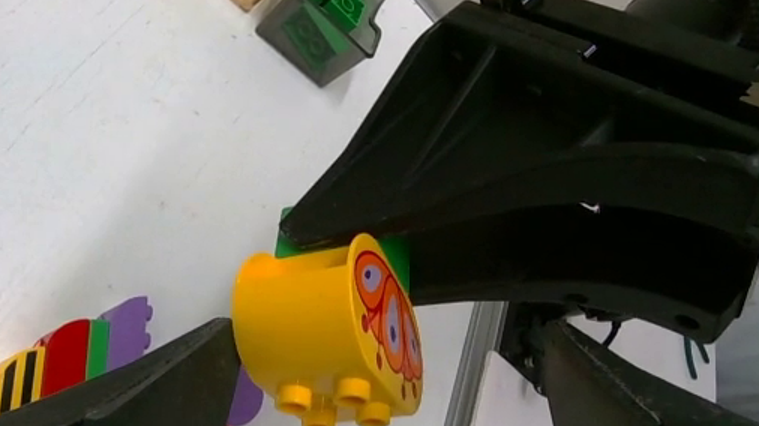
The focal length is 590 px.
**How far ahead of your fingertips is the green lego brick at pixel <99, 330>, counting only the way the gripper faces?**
0.086 metres

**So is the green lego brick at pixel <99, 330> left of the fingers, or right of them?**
left

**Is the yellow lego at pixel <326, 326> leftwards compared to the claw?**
yes

